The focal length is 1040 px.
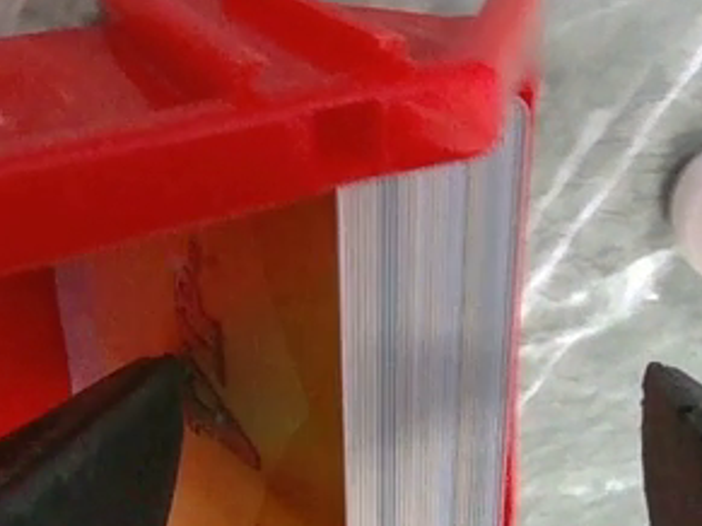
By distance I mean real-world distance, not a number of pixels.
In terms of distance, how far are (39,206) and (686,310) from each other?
19.6cm

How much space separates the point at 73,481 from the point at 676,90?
0.533 ft

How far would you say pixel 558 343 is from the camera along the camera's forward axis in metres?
0.238

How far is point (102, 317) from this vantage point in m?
0.168

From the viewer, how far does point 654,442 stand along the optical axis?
0.432 feet

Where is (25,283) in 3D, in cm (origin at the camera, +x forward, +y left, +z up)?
(17.4, 5.2, -0.3)

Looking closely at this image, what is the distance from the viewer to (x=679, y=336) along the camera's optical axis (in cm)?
25.6

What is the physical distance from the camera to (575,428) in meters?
0.253

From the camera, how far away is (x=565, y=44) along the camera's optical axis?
0.669ft

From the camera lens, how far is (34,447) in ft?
0.361

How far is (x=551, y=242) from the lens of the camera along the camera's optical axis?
0.224 metres

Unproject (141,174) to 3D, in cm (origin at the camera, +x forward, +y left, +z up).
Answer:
(9.4, 1.8, 0.8)

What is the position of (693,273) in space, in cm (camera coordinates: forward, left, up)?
(24.9, -8.4, -0.3)

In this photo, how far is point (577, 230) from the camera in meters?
0.226

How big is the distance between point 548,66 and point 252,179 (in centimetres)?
12.0

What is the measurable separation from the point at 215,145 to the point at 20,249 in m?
0.019
